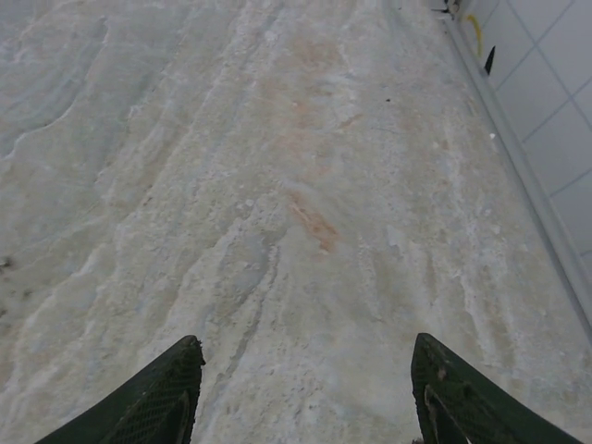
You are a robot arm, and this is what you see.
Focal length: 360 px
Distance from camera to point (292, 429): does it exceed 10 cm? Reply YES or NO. YES
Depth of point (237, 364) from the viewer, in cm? About 21.8 cm from the camera.
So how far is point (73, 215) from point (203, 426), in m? 0.163 m or so.
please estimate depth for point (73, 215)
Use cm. Somewhere near 24.6 cm.
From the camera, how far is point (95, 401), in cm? 20.0 cm, roughly.
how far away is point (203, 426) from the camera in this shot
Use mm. Roughly 201 mm.
